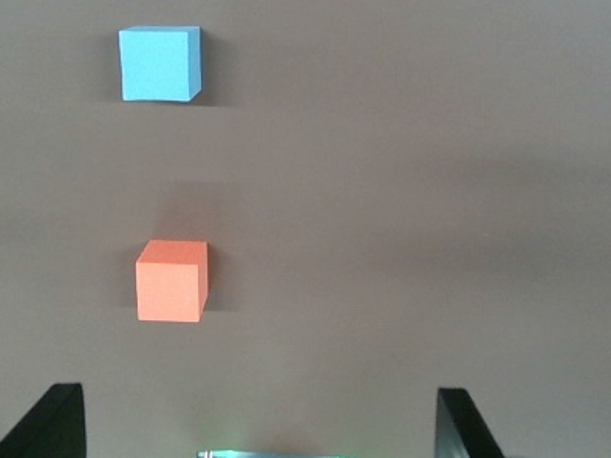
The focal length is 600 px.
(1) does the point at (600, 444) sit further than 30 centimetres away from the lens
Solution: yes
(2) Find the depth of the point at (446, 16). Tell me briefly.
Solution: The range from the camera to the point at (446, 16) is 54.9 centimetres.
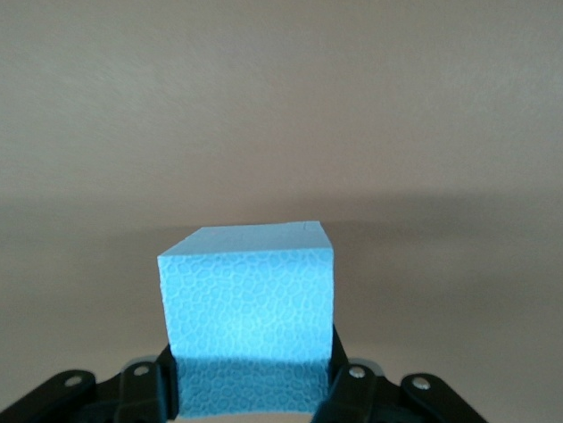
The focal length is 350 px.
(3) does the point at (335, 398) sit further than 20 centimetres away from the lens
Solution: no
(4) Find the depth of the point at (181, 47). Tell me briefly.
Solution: The range from the camera to the point at (181, 47) is 20.5 centimetres.
